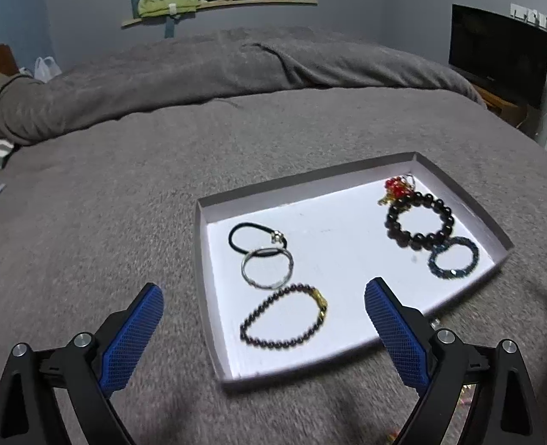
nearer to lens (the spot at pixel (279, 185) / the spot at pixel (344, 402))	the spot at pixel (344, 402)
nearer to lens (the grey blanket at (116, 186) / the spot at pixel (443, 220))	the spot at pixel (443, 220)
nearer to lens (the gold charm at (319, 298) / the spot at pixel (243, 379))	the spot at pixel (243, 379)
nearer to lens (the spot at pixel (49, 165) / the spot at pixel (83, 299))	the spot at pixel (83, 299)
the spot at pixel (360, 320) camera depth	19.4 centimeters
